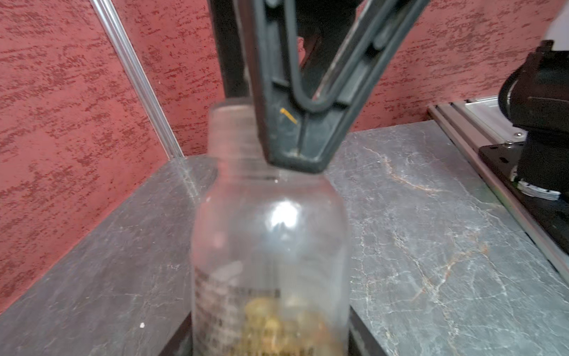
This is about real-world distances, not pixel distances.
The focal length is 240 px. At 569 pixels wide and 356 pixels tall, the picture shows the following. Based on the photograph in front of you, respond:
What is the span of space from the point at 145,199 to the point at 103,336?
31.5 cm

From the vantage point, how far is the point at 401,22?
0.185 ft

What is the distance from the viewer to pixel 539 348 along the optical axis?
19.2cm

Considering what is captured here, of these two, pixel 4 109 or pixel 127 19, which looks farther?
pixel 127 19

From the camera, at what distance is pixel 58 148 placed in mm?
458

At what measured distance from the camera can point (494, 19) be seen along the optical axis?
48.3cm

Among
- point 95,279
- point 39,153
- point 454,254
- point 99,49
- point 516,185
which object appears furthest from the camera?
point 99,49

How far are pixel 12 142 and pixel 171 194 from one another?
0.28 meters

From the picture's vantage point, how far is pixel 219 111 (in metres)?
0.06

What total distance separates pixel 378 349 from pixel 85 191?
0.64 metres

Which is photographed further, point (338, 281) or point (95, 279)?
point (95, 279)

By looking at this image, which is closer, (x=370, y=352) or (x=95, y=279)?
(x=370, y=352)

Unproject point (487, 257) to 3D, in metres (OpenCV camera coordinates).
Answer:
(0.209, 0.077, 0.257)

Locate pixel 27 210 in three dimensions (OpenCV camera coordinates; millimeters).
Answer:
(-468, 54, 403)

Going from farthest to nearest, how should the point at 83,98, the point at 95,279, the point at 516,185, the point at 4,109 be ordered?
the point at 83,98 → the point at 4,109 → the point at 95,279 → the point at 516,185

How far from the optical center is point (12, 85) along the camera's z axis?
39.8 centimetres

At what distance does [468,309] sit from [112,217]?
620mm

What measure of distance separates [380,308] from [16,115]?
640 mm

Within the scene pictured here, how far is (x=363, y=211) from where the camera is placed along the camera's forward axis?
352mm

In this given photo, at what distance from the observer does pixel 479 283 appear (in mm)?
239

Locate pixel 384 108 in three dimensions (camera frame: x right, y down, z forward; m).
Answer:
(0.242, -0.158, 0.601)

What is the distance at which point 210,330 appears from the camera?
0.06 meters

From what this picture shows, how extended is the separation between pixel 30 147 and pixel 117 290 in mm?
321
